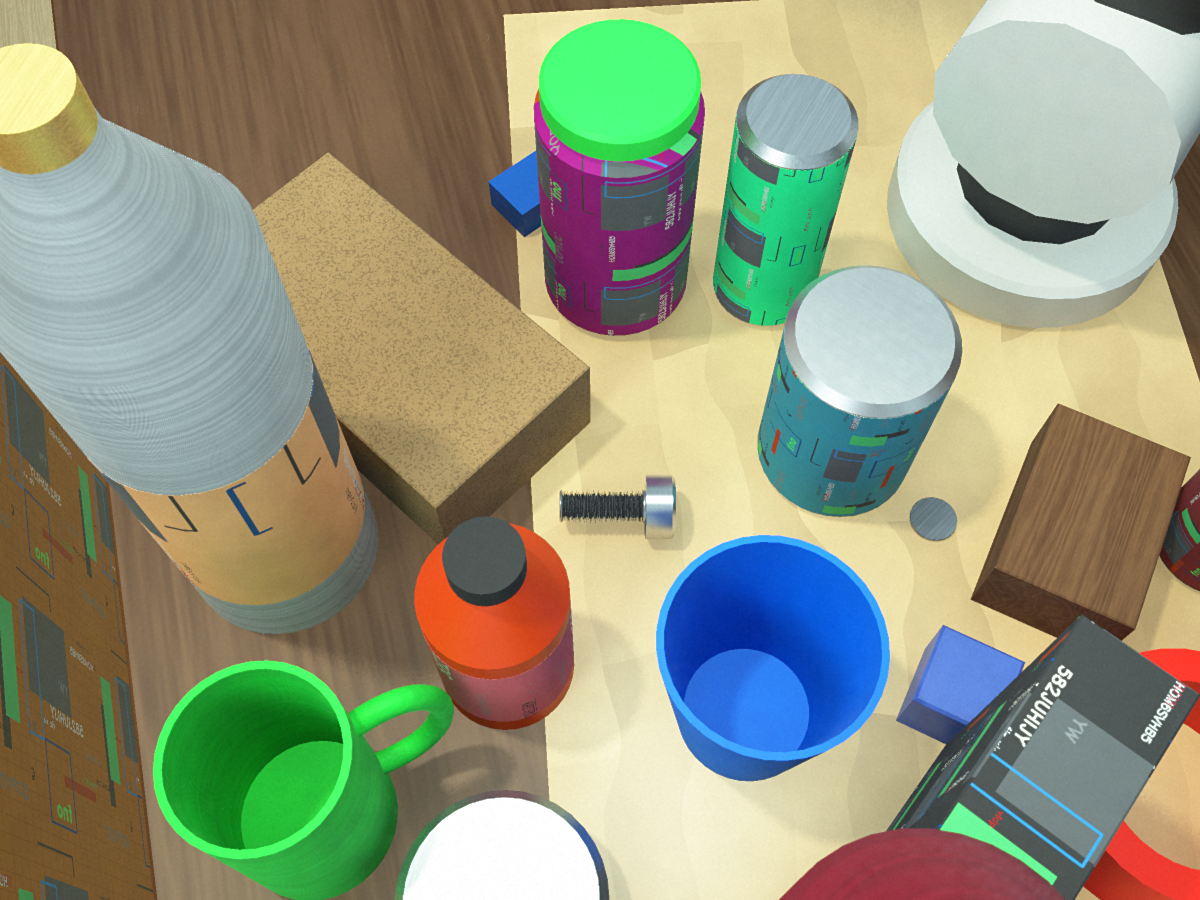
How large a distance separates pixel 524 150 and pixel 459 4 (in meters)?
0.12

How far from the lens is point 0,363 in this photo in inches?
47.02

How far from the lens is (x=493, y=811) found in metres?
0.52

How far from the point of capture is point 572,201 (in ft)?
1.83

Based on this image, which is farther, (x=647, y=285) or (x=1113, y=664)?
(x=647, y=285)

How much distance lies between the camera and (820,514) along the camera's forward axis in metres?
0.61

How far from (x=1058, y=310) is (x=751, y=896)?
0.32m

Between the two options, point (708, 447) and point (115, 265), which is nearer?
point (115, 265)

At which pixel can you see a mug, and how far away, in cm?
(282, 772), 55.3 cm

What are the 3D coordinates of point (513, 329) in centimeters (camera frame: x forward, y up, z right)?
(59.2, 5.6, -4.0)

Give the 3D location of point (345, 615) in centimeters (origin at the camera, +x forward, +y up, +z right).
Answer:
(58.9, -7.7, -11.8)

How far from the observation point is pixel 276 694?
49.1 cm

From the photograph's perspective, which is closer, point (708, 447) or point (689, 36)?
point (708, 447)

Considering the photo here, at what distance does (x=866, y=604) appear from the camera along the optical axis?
19.23 inches

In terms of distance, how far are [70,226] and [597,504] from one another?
29.6 centimetres

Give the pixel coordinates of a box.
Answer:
(419, 353)

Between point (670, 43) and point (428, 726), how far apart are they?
0.30 metres

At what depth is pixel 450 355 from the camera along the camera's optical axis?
1.920 ft

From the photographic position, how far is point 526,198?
0.67m
